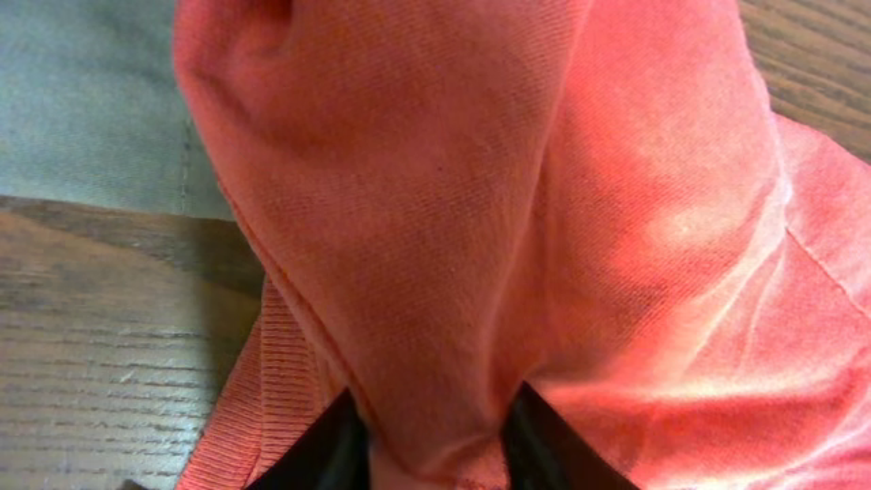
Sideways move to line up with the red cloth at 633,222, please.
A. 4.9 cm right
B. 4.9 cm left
A
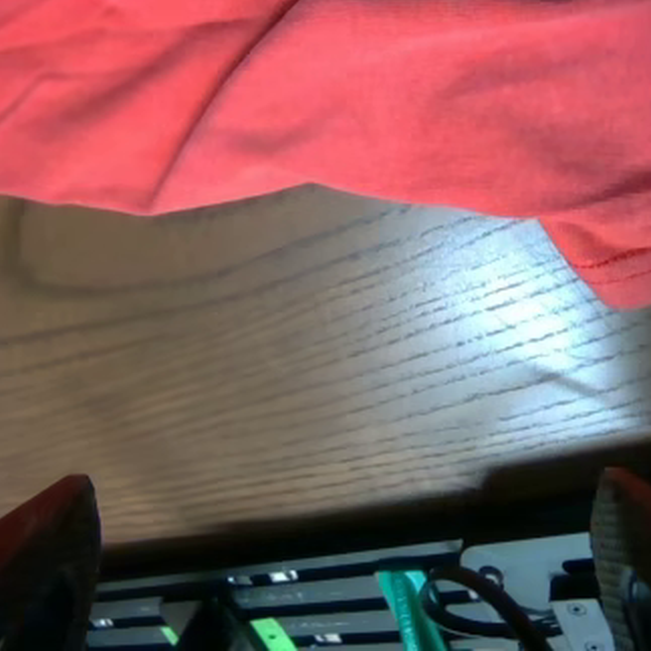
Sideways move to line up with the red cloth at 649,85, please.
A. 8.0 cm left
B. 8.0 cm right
B
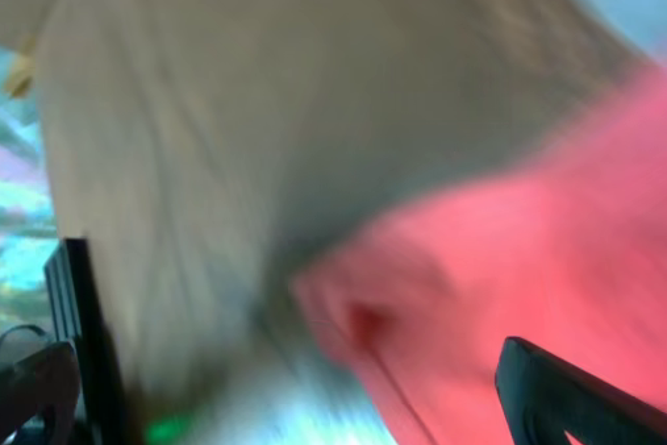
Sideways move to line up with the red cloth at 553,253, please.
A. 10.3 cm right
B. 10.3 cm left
A
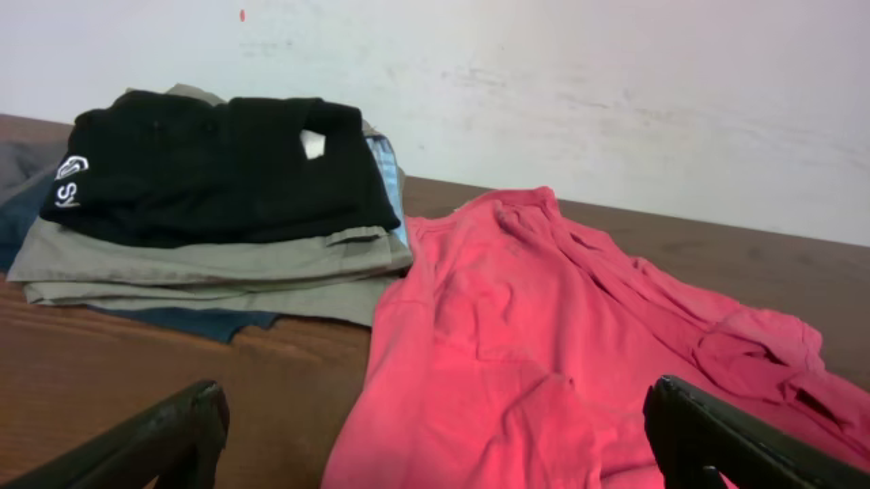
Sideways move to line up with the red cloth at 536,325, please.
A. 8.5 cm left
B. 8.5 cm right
B
